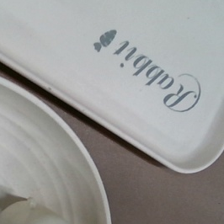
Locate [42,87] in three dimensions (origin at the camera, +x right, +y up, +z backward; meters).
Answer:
(-0.036, 0.013, -0.168)

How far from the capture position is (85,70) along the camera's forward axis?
0.186 m

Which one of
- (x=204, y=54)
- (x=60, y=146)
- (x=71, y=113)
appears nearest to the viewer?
(x=60, y=146)

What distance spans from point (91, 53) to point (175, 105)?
7.0cm

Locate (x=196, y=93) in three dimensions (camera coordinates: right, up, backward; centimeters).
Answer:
(5.5, 1.1, -23.4)

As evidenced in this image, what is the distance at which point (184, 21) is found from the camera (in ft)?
0.730

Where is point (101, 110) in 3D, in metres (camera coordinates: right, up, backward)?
(-0.007, 0.001, -0.193)

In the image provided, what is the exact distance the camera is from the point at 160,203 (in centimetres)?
22.6

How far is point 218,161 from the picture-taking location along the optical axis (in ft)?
0.832

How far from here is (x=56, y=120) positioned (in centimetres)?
15.4

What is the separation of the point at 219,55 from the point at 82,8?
0.352ft

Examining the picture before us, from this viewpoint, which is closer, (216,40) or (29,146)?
(29,146)

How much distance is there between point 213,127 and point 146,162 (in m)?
0.059

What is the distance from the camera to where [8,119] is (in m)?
0.152

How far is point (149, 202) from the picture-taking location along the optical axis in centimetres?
22.1

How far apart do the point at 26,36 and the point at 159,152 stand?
4.38 inches

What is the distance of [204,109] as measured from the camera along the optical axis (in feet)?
0.785

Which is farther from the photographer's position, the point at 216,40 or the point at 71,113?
the point at 216,40

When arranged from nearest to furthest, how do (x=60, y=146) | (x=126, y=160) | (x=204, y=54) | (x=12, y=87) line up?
(x=12, y=87)
(x=60, y=146)
(x=126, y=160)
(x=204, y=54)

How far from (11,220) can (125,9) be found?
0.437 ft

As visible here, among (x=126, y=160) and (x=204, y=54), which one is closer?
(x=126, y=160)

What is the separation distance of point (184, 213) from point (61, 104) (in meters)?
0.124

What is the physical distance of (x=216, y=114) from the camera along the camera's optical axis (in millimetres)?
245
